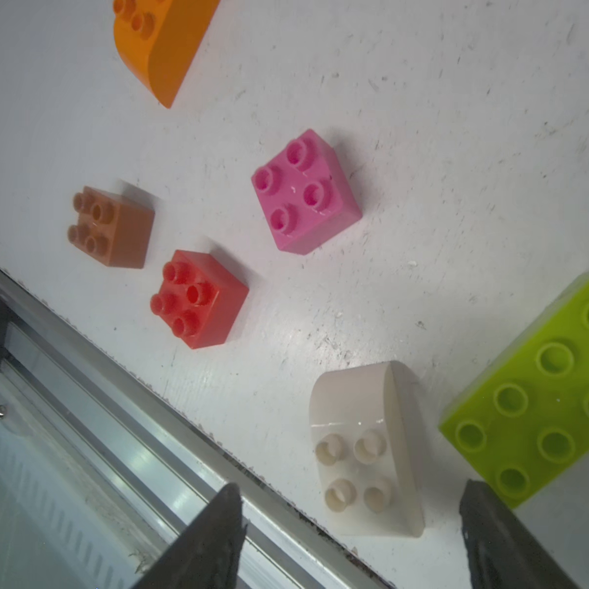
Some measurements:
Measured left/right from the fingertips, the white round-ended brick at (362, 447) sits 8 mm right.
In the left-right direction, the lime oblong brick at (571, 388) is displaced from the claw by 61 mm right.
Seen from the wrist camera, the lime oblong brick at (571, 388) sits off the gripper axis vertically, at 29 mm up.
